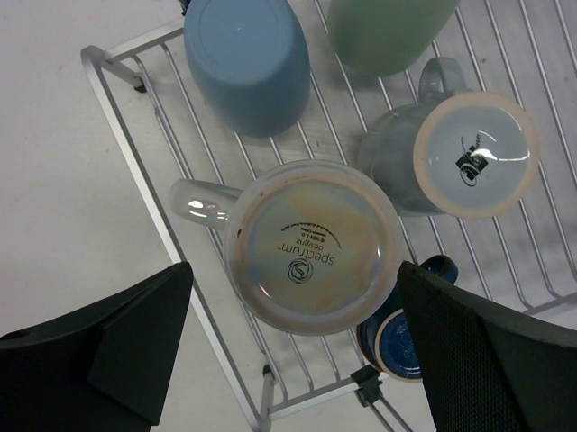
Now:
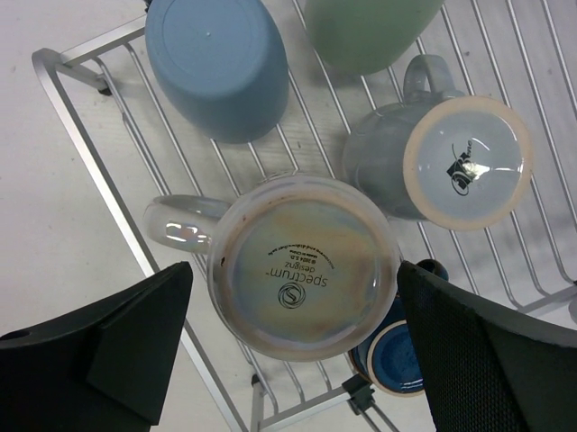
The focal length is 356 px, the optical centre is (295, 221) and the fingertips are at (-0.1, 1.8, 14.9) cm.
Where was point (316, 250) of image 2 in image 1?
[326, 229]
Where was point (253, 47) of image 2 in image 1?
[279, 42]
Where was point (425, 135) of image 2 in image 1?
[434, 128]
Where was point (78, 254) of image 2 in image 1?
[107, 239]
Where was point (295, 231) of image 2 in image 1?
[307, 210]
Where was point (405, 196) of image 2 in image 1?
[416, 187]
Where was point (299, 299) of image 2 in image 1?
[307, 274]
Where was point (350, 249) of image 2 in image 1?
[356, 230]
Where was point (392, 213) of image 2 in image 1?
[404, 207]
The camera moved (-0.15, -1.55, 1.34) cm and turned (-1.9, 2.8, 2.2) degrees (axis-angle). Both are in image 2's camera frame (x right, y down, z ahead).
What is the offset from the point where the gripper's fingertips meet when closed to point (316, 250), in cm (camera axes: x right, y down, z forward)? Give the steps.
Same point in image 1: (326, 229)
Lens distortion: small
Corrected for the turn = (326, 229) rotated by (1.9, -2.8, -2.2) degrees = (309, 216)
Parallax in y = 216 - 250 = -34 px
Pixels from centre = 216 - 221 = -5 px
Depth = (focal length * move down - pixels from centre * move ahead) / parallax = (356 * (-1.55) - (-5) * 1.34) / (-34) = (-551.8 - (-6.7)) / (-34) = -545.1 / (-34) = 16.0 cm
Right of the camera = (x - centre x) * depth / focal length = (316 - 295) * 16.0 / 356 = 0.9 cm
Down from the camera = (y - centre y) * depth / focal length = (250 - 221) * 16.0 / 356 = 1.3 cm
From the fingertips = (right, down, depth) - fingertips = (0.9, 1.3, 16.0) - (-0.1, 1.8, 14.9) = (1.0, -0.5, 1.1) cm
Between the fingers? maybe
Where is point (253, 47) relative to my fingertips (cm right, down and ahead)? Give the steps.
Same point in image 1: (279, 42)
Lens distortion: small
Corrected for the turn = (279, 42) rotated by (1.9, -2.8, -2.2) degrees = (254, 27)
Parallax in y = 27 - 47 = -20 px
Pixels from centre = 27 - 221 = -194 px
Depth = (focal length * move down - pixels from centre * move ahead) / parallax = (356 * (-1.55) - (-194) * 1.34) / (-20) = (-551.8 - (-259.96)) / (-20) = -291.84 / (-20) = 14.6 cm
Right of the camera = (x - centre x) * depth / focal length = (253 - 295) * 14.6 / 356 = -1.7 cm
Down from the camera = (y - centre y) * depth / focal length = (47 - 221) * 14.6 / 356 = -7.1 cm
From the fingertips = (right, down, depth) - fingertips = (-1.7, -7.1, 14.6) - (-0.1, 1.8, 14.9) = (-1.6, -8.9, -0.3) cm
Between the fingers? no
